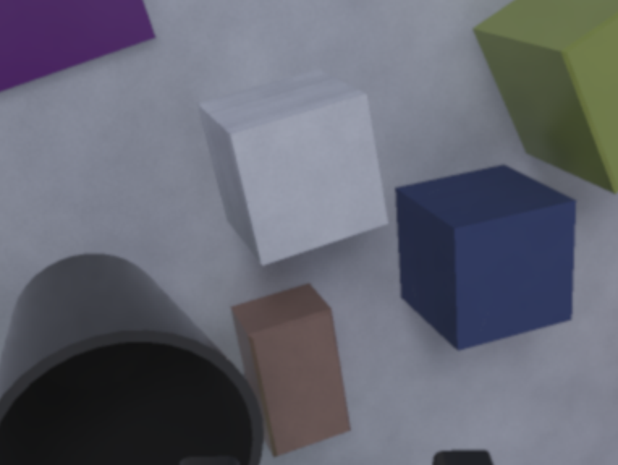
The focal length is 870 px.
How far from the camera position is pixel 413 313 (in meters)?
0.323

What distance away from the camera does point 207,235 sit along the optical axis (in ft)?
0.934

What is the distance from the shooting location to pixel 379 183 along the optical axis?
0.254 meters

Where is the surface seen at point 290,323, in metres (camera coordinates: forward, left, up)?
(0.279, 0.006, -0.029)

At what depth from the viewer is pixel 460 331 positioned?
278 mm

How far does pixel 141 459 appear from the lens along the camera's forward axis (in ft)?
0.839

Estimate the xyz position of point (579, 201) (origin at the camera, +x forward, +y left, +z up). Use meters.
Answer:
(0.332, -0.103, 0.012)

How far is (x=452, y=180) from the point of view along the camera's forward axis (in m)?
0.303

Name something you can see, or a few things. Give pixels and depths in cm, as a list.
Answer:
- cube [295,164]: 24.2 cm
- cup [104,418]: 27.2 cm
- block [293,366]: 28.4 cm

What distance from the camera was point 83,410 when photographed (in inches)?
10.78

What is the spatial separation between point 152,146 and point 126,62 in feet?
0.088

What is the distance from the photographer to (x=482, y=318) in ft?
0.918
